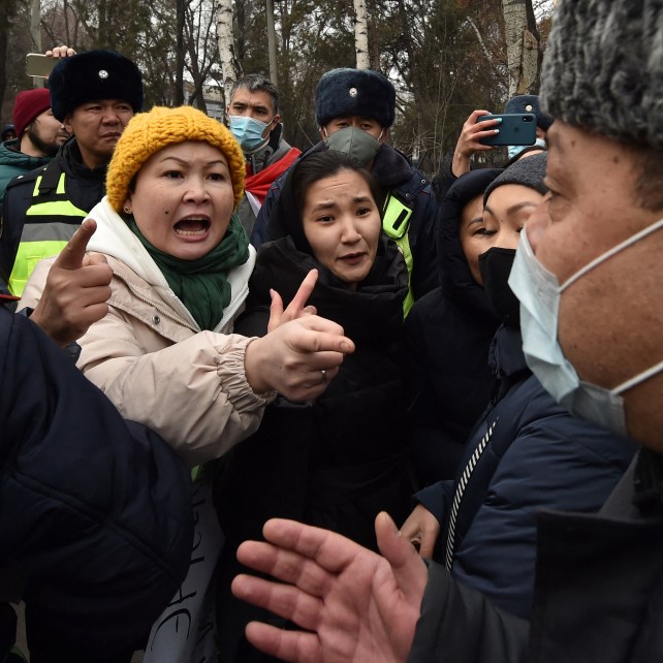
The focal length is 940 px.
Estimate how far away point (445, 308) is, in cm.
181.7
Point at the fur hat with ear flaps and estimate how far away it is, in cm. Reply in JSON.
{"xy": [93, 82], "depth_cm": 260.3}
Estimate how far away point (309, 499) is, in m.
1.57
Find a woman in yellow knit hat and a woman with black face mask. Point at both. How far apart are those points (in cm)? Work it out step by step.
Woman in yellow knit hat: at (191, 294), depth ≈ 161.1 cm
Woman with black face mask: at (512, 431), depth ≈ 123.3 cm
Difference in the image plane ≈ 50.2 cm
Depth difference = 161.1 - 123.3 = 37.8 cm
Total distance = √(difference in the image plane² + depth difference²) = √(50.2² + 37.8²) = 62.8 cm
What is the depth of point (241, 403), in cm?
132.8
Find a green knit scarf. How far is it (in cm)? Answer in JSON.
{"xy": [202, 273], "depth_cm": 166.2}
